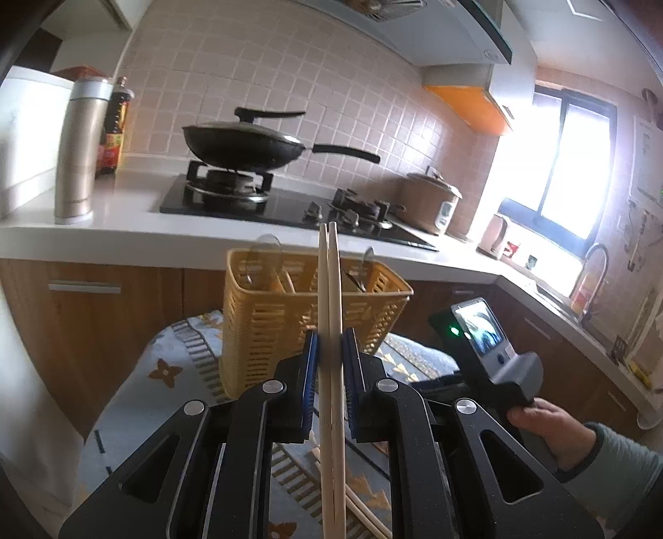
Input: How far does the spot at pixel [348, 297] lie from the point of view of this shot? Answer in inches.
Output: 8.6 in
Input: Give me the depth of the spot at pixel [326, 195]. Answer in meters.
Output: 1.001 m
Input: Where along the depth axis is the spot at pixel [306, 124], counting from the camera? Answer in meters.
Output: 0.830 m
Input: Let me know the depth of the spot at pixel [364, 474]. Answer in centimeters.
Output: 19.9 cm
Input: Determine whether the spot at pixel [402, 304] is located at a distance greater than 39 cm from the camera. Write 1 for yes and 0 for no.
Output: 0
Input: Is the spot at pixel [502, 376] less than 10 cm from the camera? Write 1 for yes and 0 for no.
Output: 0
